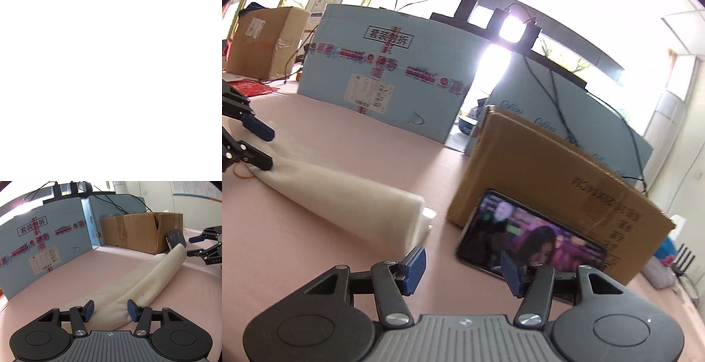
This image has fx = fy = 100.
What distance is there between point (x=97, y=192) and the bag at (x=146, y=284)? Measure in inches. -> 20.7 inches
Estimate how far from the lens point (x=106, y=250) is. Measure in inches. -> 17.5 inches
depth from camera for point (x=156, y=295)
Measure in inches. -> 6.4 inches
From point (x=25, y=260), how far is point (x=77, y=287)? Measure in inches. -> 10.2 inches
